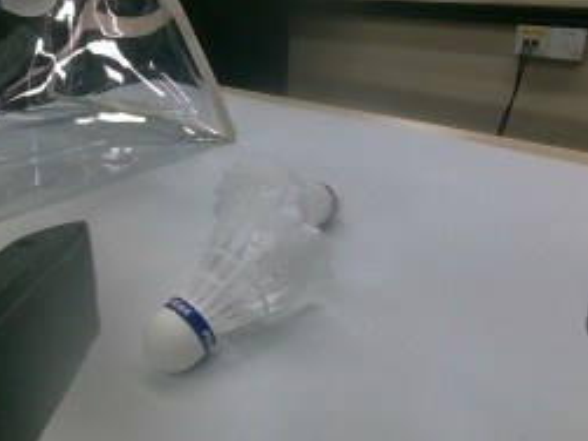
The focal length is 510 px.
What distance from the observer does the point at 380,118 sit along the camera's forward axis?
0.589 m

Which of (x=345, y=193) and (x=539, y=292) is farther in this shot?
(x=345, y=193)

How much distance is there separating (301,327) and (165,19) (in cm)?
30.0

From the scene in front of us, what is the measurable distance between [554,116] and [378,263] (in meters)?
1.416

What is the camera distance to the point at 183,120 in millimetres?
452

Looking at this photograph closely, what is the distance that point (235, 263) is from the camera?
214 millimetres

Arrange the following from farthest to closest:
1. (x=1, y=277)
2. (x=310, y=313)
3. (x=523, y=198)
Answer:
(x=523, y=198)
(x=310, y=313)
(x=1, y=277)

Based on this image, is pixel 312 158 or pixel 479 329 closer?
pixel 479 329

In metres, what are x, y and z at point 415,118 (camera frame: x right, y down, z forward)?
(0.415, -0.348, 1.721)

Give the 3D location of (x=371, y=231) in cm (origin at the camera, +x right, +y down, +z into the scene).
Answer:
(4.7, 0.6, 31.1)

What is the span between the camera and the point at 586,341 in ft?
0.713

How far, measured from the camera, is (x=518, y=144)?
1.700 feet

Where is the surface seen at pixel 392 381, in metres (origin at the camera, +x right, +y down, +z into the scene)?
(0.038, 0.063, 0.200)

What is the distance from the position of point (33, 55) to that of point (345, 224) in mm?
248

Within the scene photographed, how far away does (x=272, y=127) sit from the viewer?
504 mm

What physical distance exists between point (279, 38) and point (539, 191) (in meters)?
1.099

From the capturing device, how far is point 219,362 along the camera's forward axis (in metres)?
0.211

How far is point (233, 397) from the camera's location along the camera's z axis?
0.636 feet

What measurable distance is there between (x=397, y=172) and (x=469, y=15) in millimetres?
1327

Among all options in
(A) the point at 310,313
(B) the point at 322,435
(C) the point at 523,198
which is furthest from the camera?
(C) the point at 523,198

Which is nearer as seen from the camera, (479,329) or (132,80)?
(479,329)

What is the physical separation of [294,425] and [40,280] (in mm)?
137

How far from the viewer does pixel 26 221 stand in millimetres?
327
